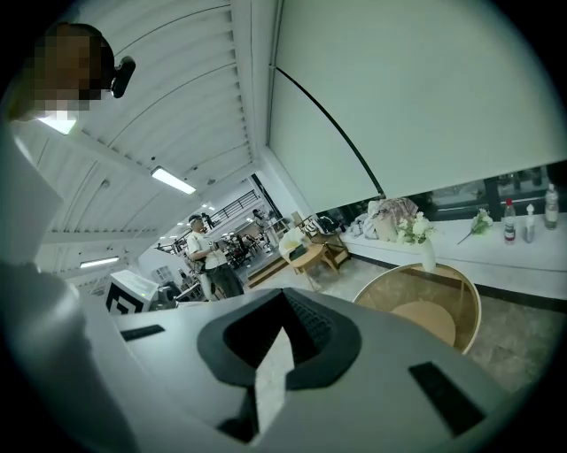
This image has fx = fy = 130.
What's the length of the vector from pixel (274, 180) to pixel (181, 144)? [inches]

83.4

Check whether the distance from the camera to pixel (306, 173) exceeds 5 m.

No

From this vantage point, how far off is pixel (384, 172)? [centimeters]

91.3

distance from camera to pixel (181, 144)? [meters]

1.683

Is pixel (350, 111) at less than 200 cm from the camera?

Yes

